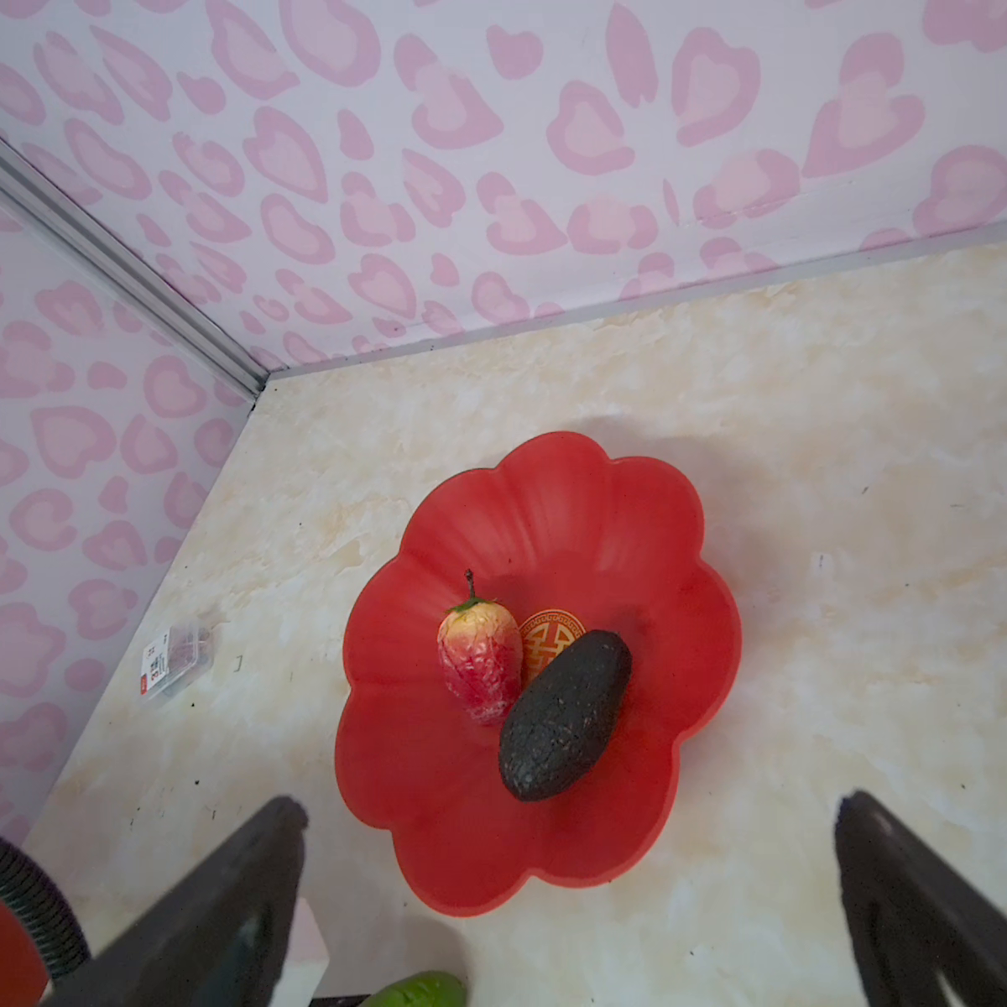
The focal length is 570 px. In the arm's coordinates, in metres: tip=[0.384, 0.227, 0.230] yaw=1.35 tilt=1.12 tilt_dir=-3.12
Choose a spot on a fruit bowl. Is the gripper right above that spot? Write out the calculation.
Fruit bowl: pixel (549, 514)
Where the gripper would land: (770, 877)
Gap right in the image ≈ -0.105 m
Gap up in the image ≈ 0.201 m
Image right, in the arm's axes = (cos(yaw), sin(yaw)) = (cos(1.35), sin(1.35)) = (0.219, 0.976)
Image up, in the arm's axes = (-sin(yaw), cos(yaw)) = (-0.976, 0.219)
Move = gap right × image right + gap up × image up = -0.105 × (0.219, 0.976) + 0.201 × (-0.976, 0.219) = (-0.219, -0.058) m
Goal = tip + move = (0.384, 0.227) + (-0.219, -0.058) = (0.165, 0.169) m
Distance to move = √((-0.219)² + (-0.058)²) = 0.227 m
Lined up (within 0.02 m)? 0.227 ≥ 0.02, so no
